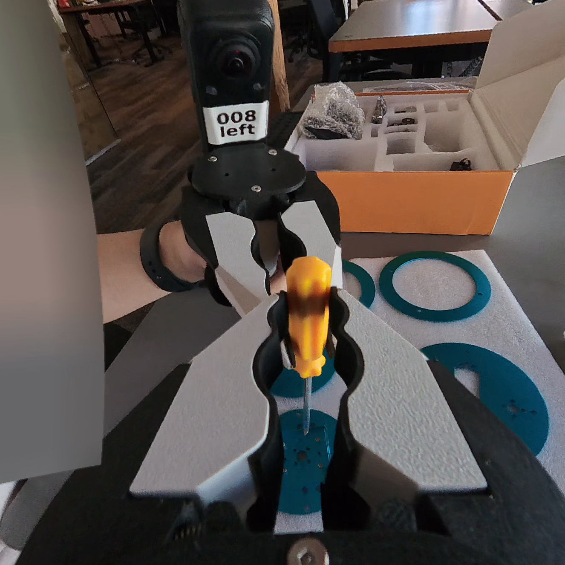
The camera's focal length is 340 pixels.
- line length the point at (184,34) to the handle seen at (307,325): 0.15 m
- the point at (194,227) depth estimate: 0.20 m
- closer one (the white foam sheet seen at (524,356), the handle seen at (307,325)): the handle
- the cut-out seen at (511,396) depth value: 0.26 m
